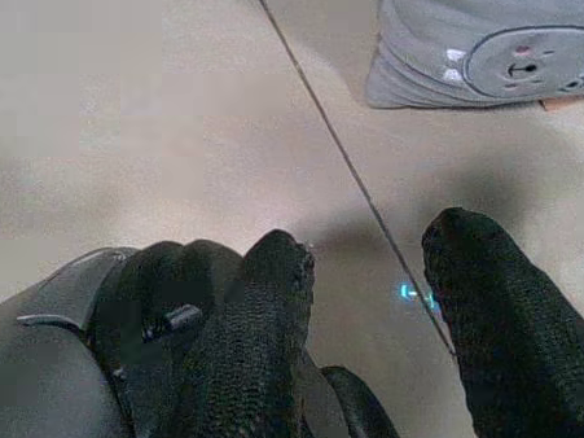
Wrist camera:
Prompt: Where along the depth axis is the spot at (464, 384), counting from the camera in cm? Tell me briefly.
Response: Close to 8.1 cm.

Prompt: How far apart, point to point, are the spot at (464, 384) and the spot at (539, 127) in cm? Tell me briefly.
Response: roughly 35.3 cm

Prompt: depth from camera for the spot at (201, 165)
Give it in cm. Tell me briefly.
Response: I'd estimate 44.3 cm.

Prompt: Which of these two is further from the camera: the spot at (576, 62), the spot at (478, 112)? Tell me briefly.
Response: The spot at (478, 112), by depth.

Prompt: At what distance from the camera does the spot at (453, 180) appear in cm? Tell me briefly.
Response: It's roughly 40.0 cm from the lens.

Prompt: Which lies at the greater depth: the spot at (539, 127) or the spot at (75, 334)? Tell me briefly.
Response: The farther one is the spot at (539, 127).

